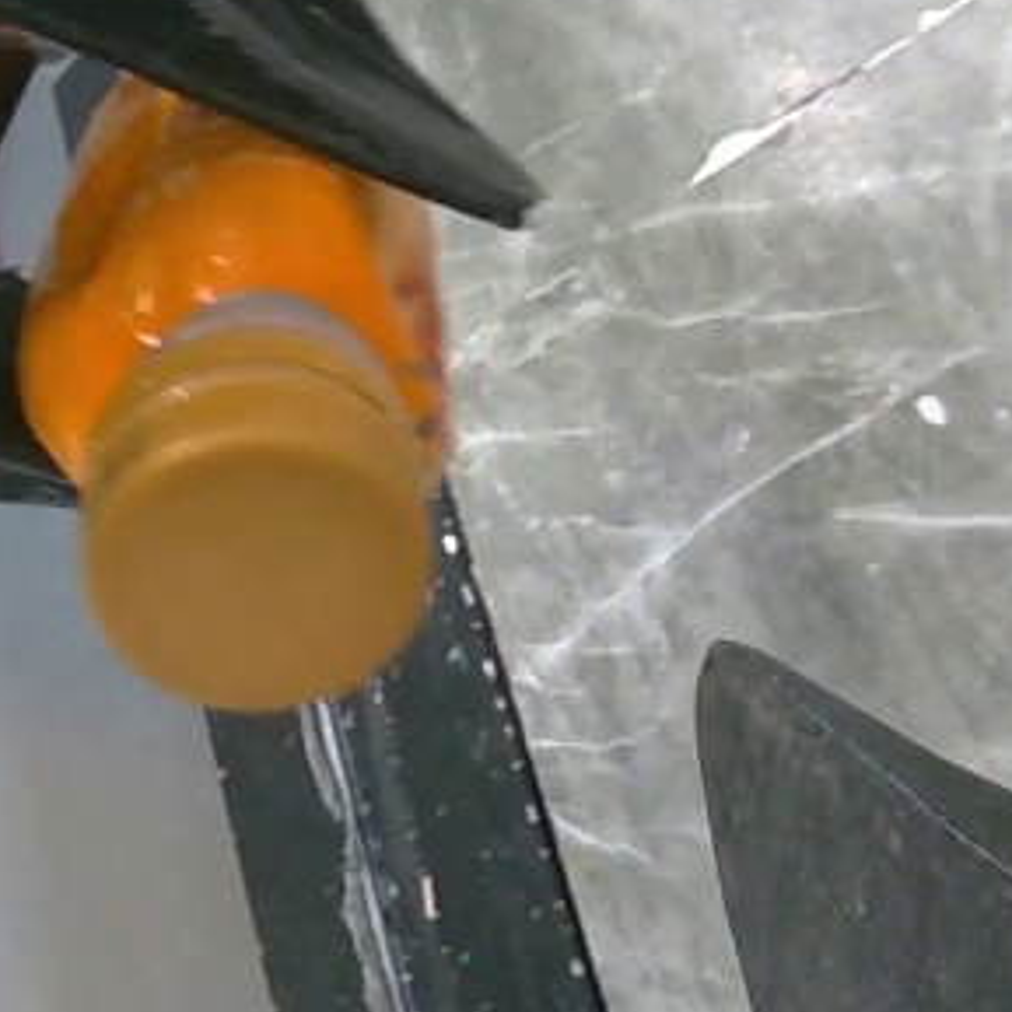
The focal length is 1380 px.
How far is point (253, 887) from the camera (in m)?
0.44
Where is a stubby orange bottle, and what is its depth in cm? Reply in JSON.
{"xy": [232, 351], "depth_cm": 15.5}
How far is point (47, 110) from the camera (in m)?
0.56
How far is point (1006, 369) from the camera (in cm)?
30.0
